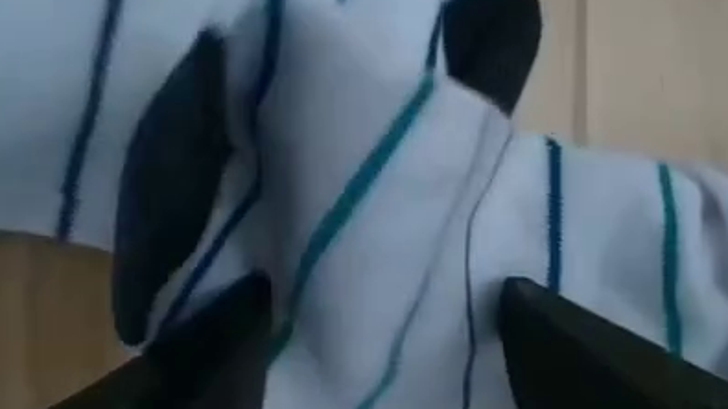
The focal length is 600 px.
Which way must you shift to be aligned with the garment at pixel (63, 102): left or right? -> Left.
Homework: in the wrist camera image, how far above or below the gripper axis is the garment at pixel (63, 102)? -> 1.5 inches up.
